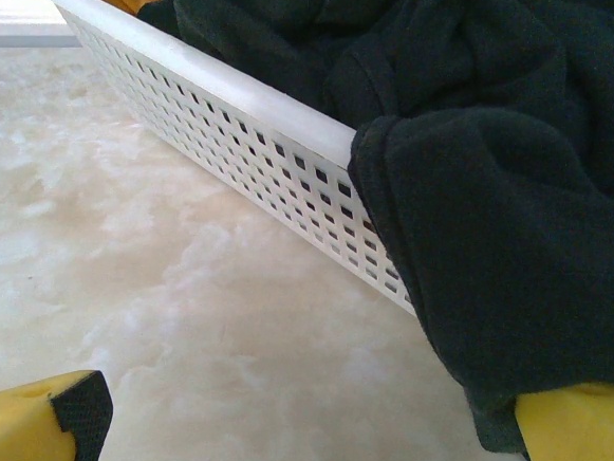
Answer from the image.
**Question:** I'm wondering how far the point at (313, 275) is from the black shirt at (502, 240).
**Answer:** 146 millimetres.

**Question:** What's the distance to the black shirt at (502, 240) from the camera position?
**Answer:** 70 millimetres.

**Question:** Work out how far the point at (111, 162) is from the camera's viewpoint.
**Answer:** 268 millimetres.

